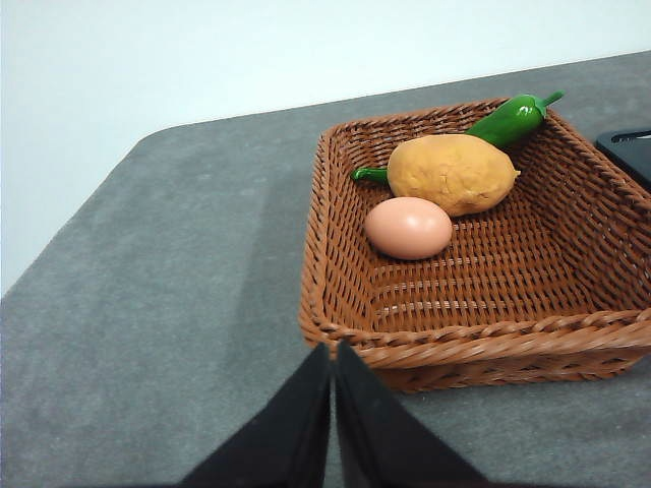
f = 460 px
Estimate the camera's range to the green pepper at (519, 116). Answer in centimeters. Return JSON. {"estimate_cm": 36.5}
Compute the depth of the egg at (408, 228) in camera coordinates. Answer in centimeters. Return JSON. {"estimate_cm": 30.5}
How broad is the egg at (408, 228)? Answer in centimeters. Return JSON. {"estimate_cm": 5.9}
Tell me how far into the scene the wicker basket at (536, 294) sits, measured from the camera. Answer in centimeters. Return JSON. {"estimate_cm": 28.3}
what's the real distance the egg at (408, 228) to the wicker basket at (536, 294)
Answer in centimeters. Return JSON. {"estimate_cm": 8.8}
